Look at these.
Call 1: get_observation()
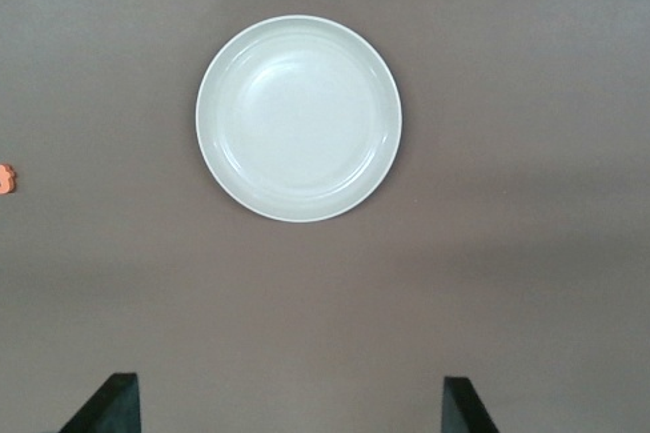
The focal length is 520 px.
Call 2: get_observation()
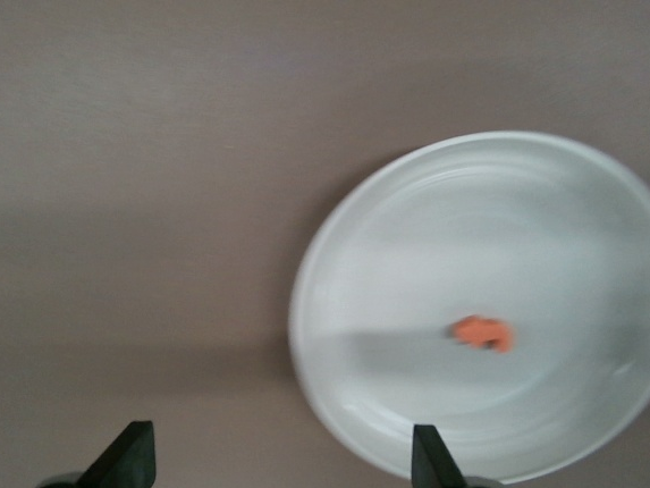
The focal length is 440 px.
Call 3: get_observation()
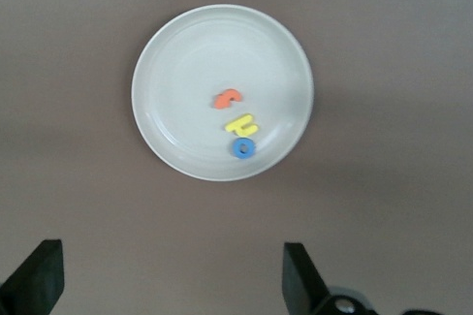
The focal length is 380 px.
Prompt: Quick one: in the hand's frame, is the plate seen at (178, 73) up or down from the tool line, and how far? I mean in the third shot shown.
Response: The plate seen at (178, 73) is 0.075 meters up.

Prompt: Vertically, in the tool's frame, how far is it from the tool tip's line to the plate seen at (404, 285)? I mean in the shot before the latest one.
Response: 0.044 meters up relative to the gripper axis.

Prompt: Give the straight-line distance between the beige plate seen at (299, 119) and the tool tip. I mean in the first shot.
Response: Distance is 0.379 meters.

